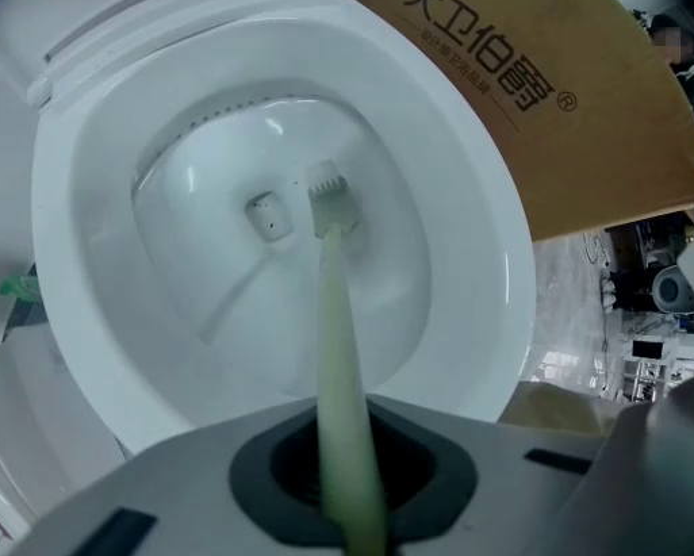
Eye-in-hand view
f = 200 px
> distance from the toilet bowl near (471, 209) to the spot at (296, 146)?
They're about 252 millimetres apart.
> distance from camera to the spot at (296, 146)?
About 268 millimetres.
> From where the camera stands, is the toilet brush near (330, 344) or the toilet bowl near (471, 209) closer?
The toilet brush is nearer.
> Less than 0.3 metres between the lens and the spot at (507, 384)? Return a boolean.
True
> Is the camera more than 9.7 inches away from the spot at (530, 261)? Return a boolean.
False
